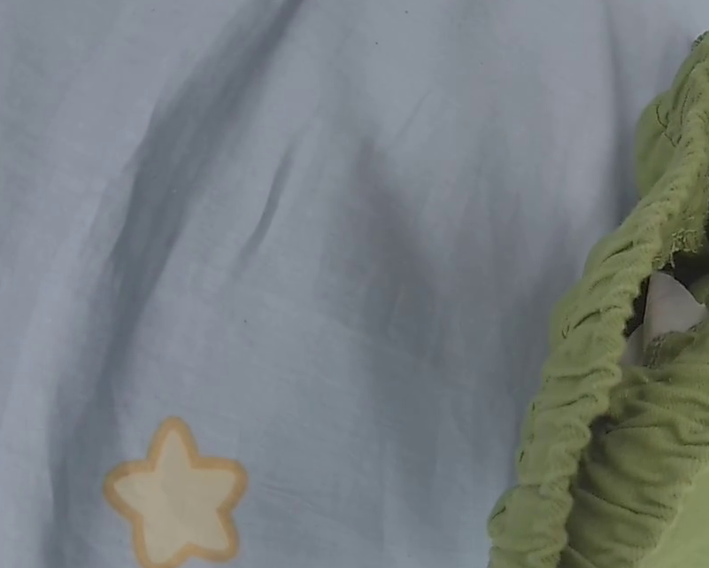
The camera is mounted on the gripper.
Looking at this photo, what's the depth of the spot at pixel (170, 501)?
Somewhere near 10.9 centimetres.

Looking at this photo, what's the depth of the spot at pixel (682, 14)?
Somewhere near 21.6 centimetres.

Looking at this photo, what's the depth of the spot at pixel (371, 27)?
Somewhere near 14.4 centimetres.

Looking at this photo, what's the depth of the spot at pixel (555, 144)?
Somewhere near 16.7 centimetres.

